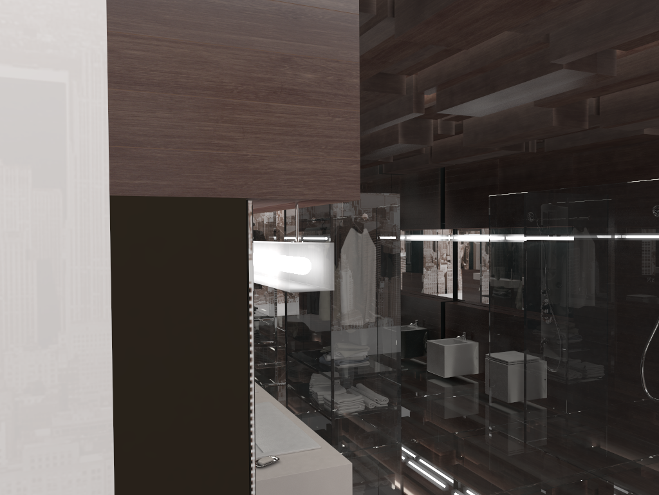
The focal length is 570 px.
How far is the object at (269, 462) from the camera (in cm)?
215.3
